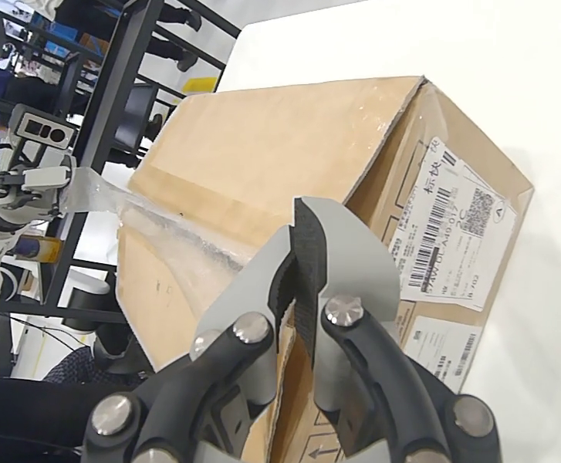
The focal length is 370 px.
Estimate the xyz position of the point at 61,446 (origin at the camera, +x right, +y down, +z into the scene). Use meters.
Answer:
(-0.440, 0.435, 0.794)

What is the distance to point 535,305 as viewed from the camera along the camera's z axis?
0.243 m

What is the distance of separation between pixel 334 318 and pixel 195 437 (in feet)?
0.106

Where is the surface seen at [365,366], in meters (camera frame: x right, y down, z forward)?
(0.016, 0.027, 0.072)

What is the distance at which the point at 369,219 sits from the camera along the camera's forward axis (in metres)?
0.172

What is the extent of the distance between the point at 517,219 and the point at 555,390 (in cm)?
11.2

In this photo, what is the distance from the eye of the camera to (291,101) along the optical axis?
0.780ft

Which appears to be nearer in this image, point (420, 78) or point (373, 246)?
point (373, 246)

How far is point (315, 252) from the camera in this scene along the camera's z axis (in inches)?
4.07

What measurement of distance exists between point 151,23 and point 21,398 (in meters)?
0.800

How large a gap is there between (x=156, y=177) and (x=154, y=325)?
130 mm

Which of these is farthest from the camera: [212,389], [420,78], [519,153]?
[519,153]

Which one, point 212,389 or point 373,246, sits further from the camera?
point 373,246

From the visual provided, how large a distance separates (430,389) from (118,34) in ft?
3.727

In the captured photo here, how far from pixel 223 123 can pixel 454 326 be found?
0.732 feet

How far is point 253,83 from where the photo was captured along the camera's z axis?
0.615 metres

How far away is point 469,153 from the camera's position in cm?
19.4

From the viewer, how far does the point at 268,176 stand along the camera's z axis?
21.5 centimetres

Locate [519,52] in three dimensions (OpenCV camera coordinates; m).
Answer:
(0.201, -0.148, 0.285)

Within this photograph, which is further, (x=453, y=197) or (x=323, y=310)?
(x=453, y=197)

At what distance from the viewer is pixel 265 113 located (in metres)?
0.255

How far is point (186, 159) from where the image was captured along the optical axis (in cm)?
31.7

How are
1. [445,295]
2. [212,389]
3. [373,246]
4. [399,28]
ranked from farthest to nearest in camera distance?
[399,28] > [445,295] > [373,246] > [212,389]
